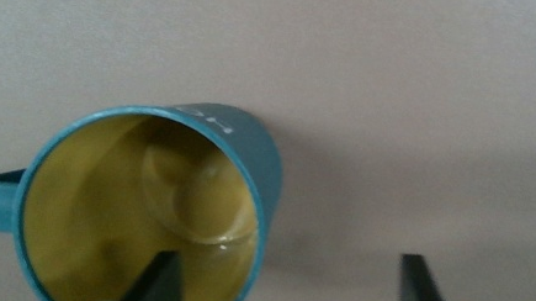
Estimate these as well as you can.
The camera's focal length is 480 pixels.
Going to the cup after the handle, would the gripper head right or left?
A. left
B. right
B.

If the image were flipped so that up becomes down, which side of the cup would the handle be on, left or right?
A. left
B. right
A.

